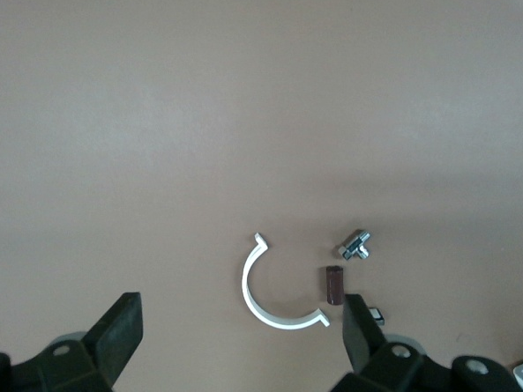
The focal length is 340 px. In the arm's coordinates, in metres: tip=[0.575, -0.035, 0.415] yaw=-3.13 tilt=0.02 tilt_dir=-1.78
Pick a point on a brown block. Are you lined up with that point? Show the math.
Brown block: at (333, 284)
Going straight down, the gripper lands at: (257, 204)
Offset right in the picture ≈ 0.126 m
Offset up in the picture ≈ -0.137 m
Picture right, in the arm's axes = (cos(yaw), sin(yaw)) = (cos(-3.13), sin(-3.13)) = (-1.000, -0.012)
Picture up, in the arm's axes = (-sin(yaw), cos(yaw)) = (0.012, -1.000)
Move = offset right * picture right + offset up * picture up = 0.126 * (-1.000, -0.012) + (-0.137) * (0.012, -1.000) = (-0.128, 0.135) m
Target = tip + move = (0.575, -0.035) + (-0.128, 0.135) = (0.447, 0.100) m
Length of the move = sqrt((-0.128)^2 + 0.135^2) = 0.186 m
Lined up (within 0.02 m)? 0.186 >= 0.02, so no
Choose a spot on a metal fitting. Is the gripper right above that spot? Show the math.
Metal fitting: at (356, 246)
Going straight down, the gripper lands at: (257, 204)
Offset right in the picture ≈ 0.165 m
Offset up in the picture ≈ -0.073 m
Picture right, in the arm's axes = (cos(yaw), sin(yaw)) = (cos(-3.13), sin(-3.13)) = (-1.000, -0.012)
Picture up, in the arm's axes = (-sin(yaw), cos(yaw)) = (0.012, -1.000)
Move = offset right * picture right + offset up * picture up = 0.165 * (-1.000, -0.012) + (-0.073) * (0.012, -1.000) = (-0.166, 0.071) m
Target = tip + move = (0.575, -0.035) + (-0.166, 0.071) = (0.409, 0.036) m
Length of the move = sqrt((-0.166)^2 + 0.071^2) = 0.181 m
Lined up (within 0.02 m)? 0.181 >= 0.02, so no
